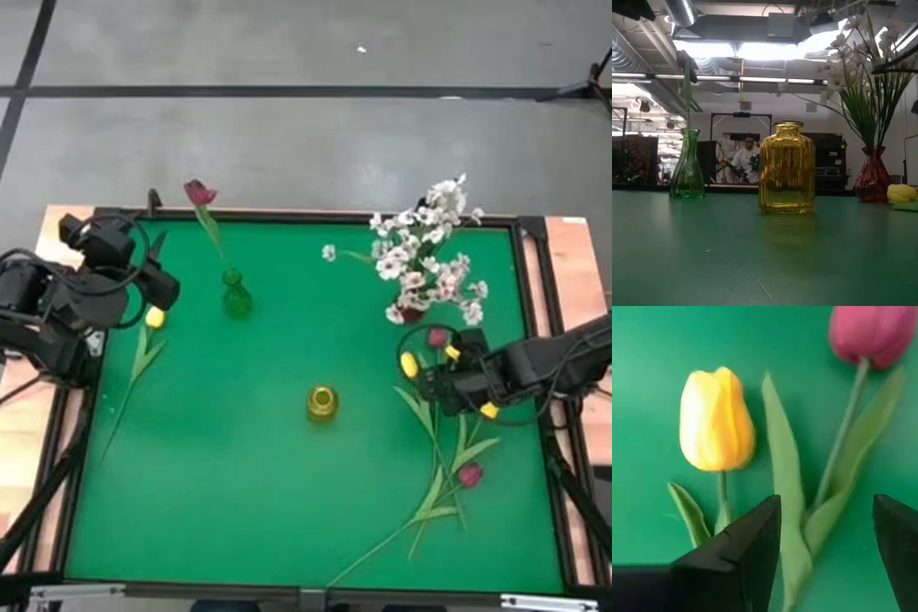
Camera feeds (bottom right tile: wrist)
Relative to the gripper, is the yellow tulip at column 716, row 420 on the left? yep
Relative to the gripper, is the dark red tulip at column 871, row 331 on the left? nope
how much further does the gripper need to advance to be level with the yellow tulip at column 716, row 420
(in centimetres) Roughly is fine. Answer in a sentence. The approach-axis offset between the TCP and the yellow tulip at column 716, row 420 is 3 cm.
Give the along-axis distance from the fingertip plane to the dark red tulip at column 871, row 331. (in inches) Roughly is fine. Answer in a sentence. To be level with the dark red tulip at column 871, row 331, the gripper must still advance 1 in.
